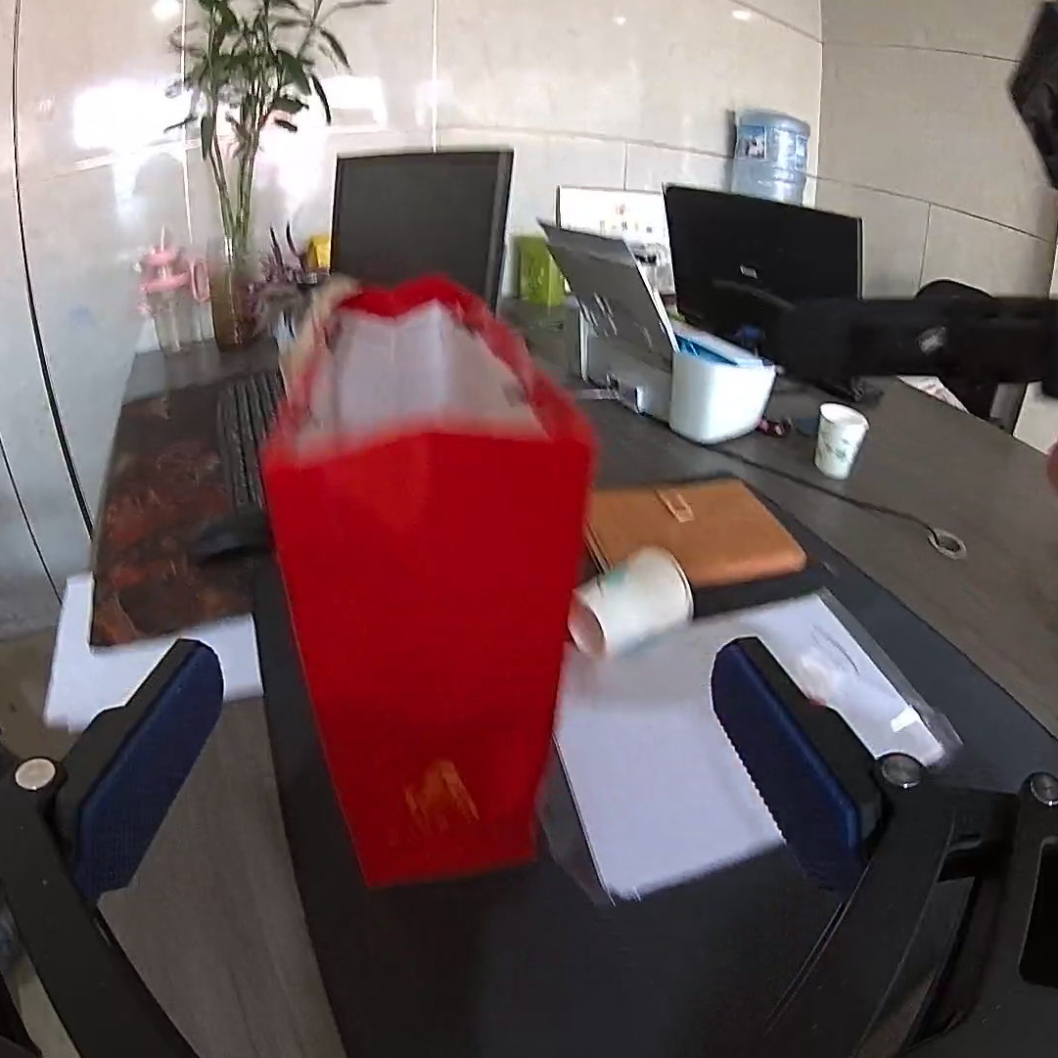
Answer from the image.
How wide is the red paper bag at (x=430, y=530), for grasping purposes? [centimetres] 9.6 cm.
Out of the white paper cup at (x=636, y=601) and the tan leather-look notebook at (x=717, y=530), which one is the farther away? The tan leather-look notebook.
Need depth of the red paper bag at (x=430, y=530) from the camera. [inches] 7.4 in.
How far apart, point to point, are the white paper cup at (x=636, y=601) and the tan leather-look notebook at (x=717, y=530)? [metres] 0.189 m.
